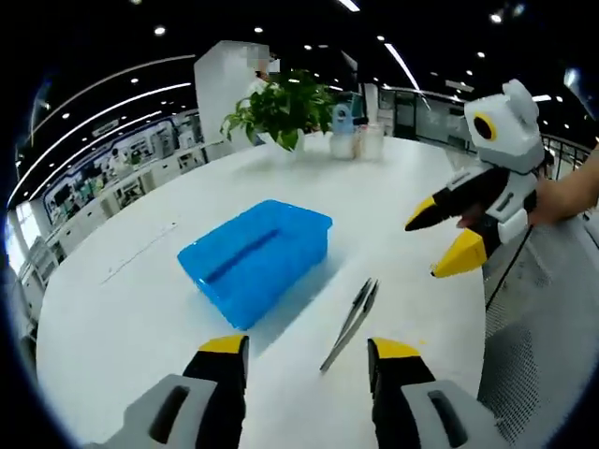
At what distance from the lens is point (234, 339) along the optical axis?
0.310 feet

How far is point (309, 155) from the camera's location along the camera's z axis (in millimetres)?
751

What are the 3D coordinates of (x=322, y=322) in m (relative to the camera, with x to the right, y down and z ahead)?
(0.012, 0.081, 0.187)

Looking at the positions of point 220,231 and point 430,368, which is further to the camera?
point 220,231

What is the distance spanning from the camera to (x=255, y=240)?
11.52 inches

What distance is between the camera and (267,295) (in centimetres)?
18.9

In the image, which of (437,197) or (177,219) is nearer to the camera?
(437,197)

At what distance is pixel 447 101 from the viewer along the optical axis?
3499mm

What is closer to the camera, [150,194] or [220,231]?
[220,231]

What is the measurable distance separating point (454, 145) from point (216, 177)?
6320 millimetres

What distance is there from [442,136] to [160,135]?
666.7cm

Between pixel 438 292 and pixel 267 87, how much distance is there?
2.426 ft

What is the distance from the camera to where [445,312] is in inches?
6.80

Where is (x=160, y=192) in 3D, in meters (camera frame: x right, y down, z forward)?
(-0.620, -0.205, 0.626)

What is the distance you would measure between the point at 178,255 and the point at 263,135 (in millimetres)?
555

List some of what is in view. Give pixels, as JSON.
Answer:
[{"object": "smooth white table", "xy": [112, 318]}]

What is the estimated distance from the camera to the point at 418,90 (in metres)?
3.77

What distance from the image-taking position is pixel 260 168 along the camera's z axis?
651 mm
